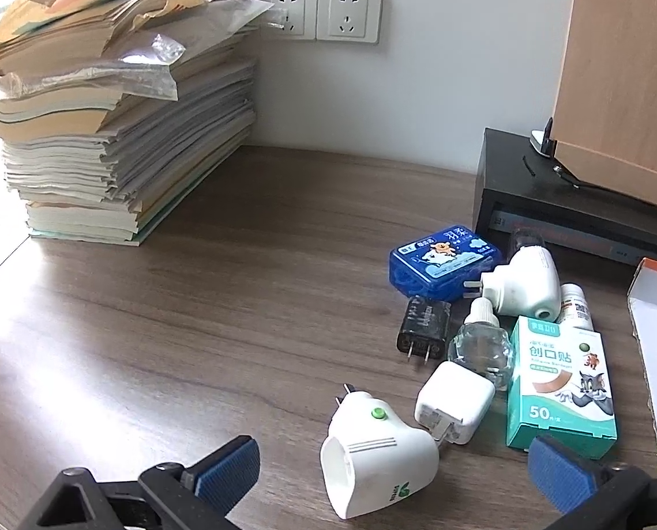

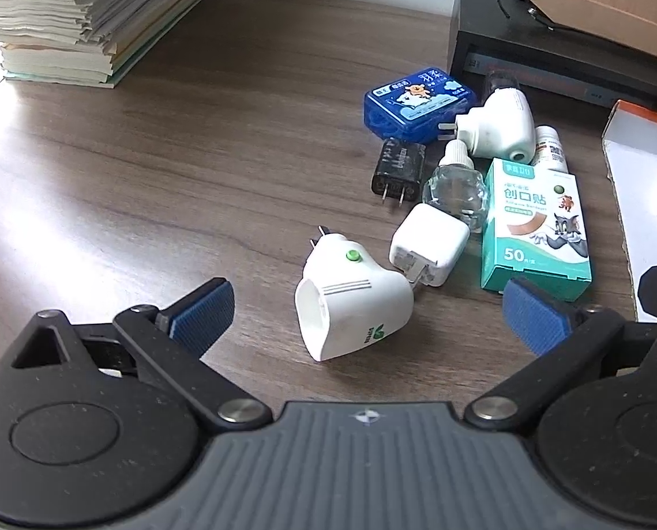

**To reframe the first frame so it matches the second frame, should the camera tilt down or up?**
down

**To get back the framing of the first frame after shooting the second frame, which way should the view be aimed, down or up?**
up

